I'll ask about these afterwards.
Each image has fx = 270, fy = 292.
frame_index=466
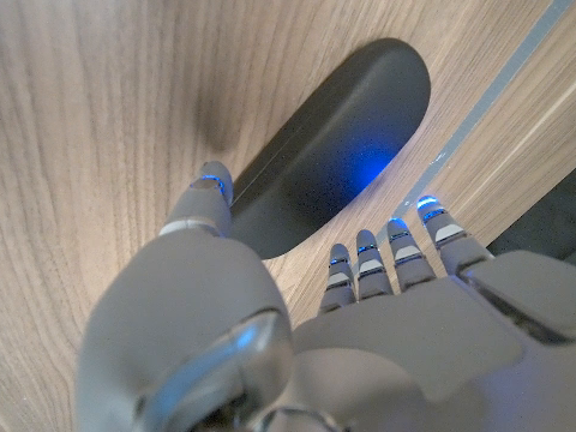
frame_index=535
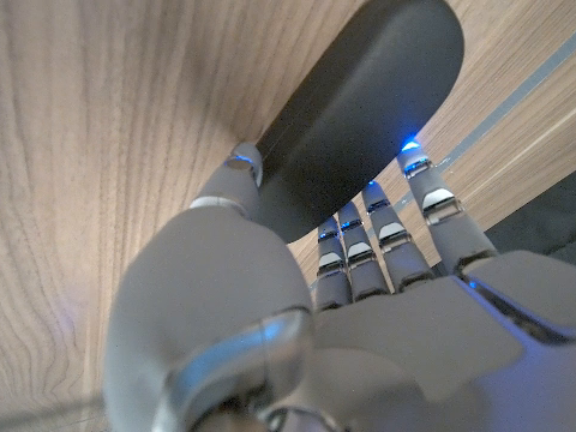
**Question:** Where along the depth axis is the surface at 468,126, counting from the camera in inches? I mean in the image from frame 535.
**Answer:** Approximately 8.2 in.

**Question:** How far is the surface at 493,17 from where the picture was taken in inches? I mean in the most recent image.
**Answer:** It's about 5.6 in away.

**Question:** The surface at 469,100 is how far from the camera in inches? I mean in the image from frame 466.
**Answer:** Depth: 7.9 in.

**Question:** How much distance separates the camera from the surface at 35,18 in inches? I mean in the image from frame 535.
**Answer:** Approximately 3.8 in.

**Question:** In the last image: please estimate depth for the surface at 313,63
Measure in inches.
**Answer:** I'd estimate 5.3 in.

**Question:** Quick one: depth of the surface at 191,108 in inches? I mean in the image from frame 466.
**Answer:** It's roughly 5.7 in from the lens.

